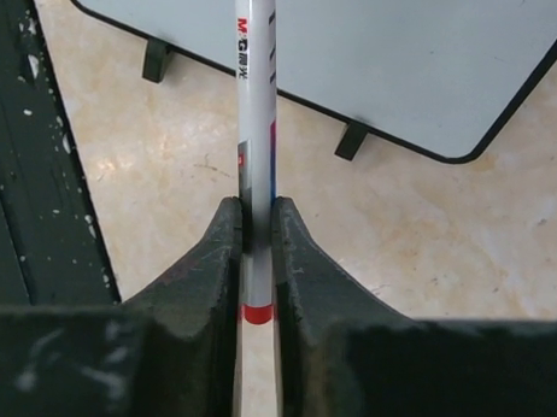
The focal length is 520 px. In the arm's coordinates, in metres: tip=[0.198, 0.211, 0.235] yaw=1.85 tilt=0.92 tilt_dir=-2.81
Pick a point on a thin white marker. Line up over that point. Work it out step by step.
Thin white marker: pixel (253, 107)
Where the gripper would land: (291, 180)
Error right in the image: about -0.001 m
Error up in the image: about 0.026 m
Image right, in the arm's axes = (cos(yaw), sin(yaw)) = (cos(1.85), sin(1.85)) = (-0.276, 0.961)
Image up, in the arm's axes = (-sin(yaw), cos(yaw)) = (-0.961, -0.276)
Move = error right * image right + error up * image up = -0.001 * (-0.276, 0.961) + 0.026 * (-0.961, -0.276) = (-0.025, -0.008) m
Goal = tip + move = (0.198, 0.211) + (-0.025, -0.008) = (0.173, 0.203) m
Length of the move = sqrt((-0.025)^2 + (-0.008)^2) = 0.026 m
Lined up before the move (within 0.02 m)? 0.026 >= 0.02, so no
